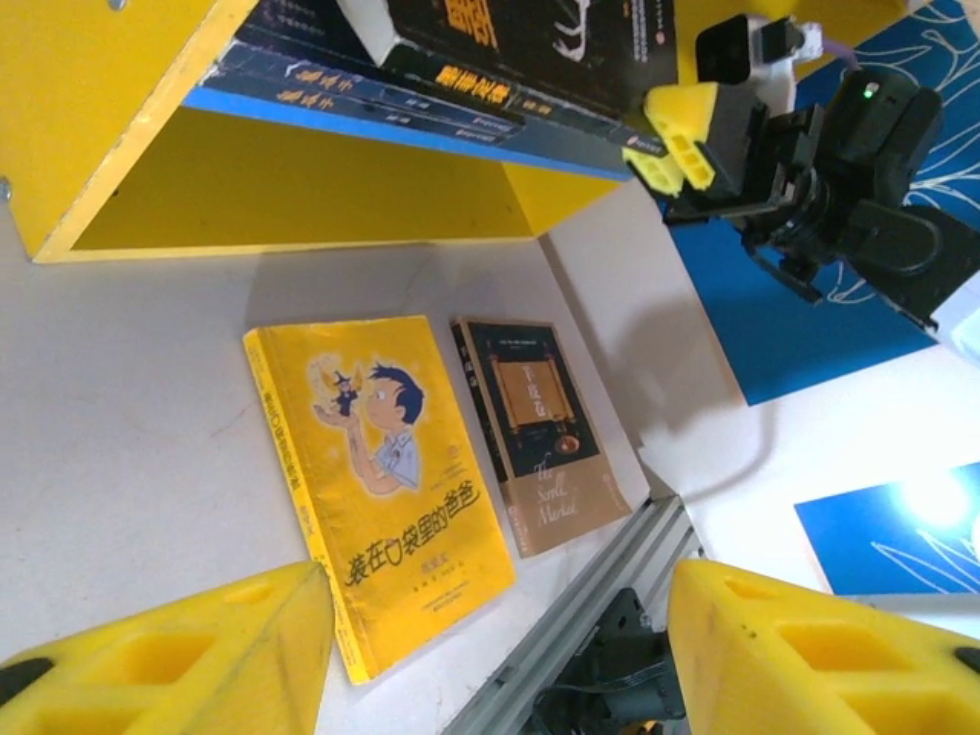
[INFO] real length of the yellow book at x=389, y=496: 20.6 cm
[INFO] the dark book at x=570, y=62–the yellow book at x=389, y=496 distance: 26.7 cm
[INFO] farther from camera (the brown book at x=553, y=467 vs the dark book at x=570, y=62): the brown book
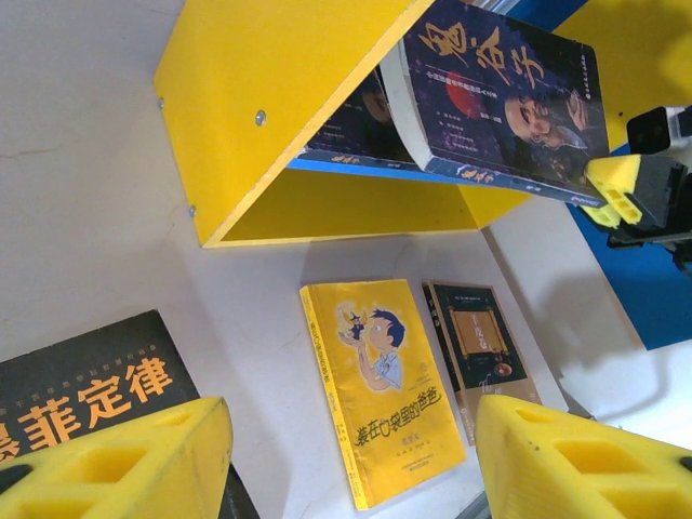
[INFO] the yellow book at x=397, y=431–the dark book at x=495, y=103 distance: 30.8 cm
[INFO] farther from camera (the dark book at x=495, y=103 vs the yellow book at x=397, y=431): the yellow book
